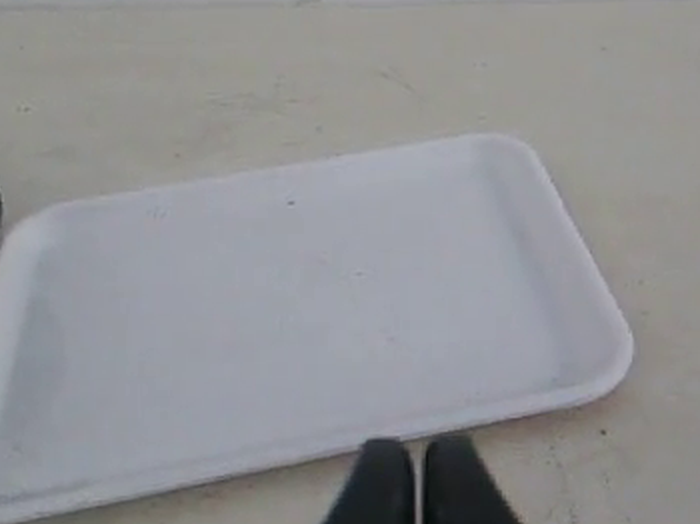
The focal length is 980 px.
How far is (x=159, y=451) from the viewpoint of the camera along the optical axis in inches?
14.44

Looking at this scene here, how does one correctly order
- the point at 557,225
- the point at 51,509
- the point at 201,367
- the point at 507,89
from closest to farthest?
1. the point at 51,509
2. the point at 201,367
3. the point at 557,225
4. the point at 507,89

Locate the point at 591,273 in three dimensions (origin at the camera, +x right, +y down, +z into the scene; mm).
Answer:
(101, 5, 405)

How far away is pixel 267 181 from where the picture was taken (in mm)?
499

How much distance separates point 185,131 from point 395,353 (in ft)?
0.756

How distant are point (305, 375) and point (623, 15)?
356mm

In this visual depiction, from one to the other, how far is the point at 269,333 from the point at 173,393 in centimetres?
4.6

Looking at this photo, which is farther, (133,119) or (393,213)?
(133,119)

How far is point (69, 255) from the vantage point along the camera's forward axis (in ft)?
1.559

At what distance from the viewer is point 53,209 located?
1.631 ft

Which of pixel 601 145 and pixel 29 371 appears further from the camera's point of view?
pixel 601 145

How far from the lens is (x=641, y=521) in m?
0.312

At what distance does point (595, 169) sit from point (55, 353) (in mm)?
261

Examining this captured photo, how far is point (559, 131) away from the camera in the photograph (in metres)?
0.507

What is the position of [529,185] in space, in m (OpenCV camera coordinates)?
(0.086, -0.037, 0.466)

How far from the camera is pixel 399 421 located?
0.360 m

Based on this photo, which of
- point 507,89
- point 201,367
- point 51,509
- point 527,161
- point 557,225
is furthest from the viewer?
point 507,89

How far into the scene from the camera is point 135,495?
0.349 metres

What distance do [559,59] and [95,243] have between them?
0.931ft

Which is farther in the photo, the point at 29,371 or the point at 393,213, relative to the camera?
the point at 393,213

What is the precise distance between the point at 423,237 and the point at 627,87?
0.172 m

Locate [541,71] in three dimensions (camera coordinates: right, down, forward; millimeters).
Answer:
(111, -111, 565)

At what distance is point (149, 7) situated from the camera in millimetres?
719
